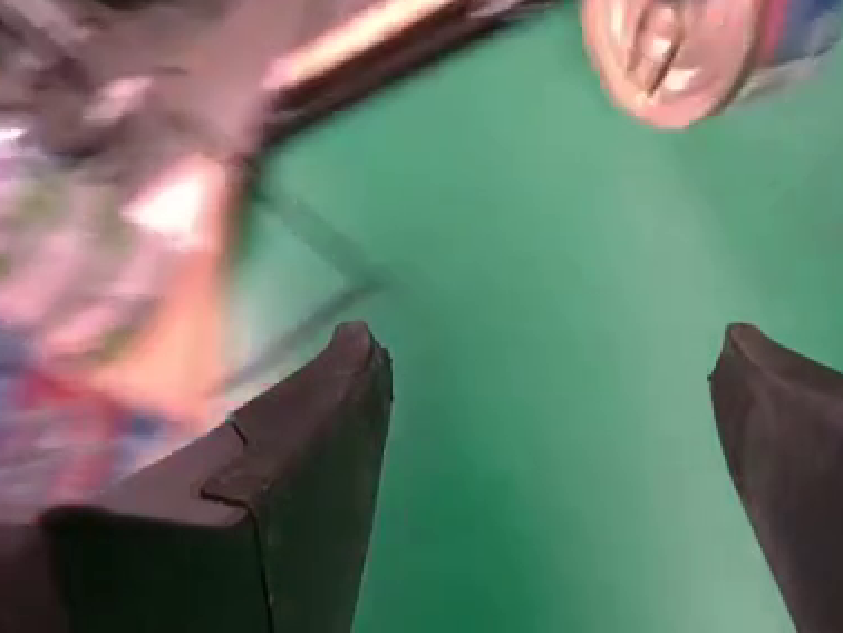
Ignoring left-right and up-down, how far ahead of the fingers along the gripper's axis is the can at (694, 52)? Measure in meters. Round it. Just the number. 0.15
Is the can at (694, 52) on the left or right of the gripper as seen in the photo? right
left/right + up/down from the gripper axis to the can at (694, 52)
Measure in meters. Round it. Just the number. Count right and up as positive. (0.06, 0.03)
